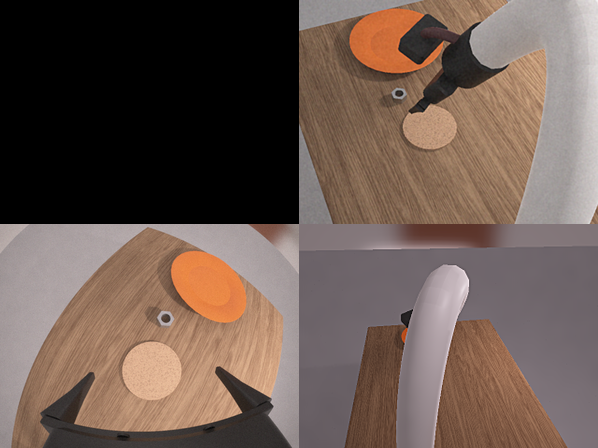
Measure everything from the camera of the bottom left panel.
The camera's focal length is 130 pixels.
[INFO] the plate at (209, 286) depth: 250 millimetres
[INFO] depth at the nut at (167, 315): 223 millimetres
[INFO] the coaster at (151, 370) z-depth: 203 millimetres
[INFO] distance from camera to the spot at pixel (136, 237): 278 millimetres
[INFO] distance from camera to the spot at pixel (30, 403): 167 millimetres
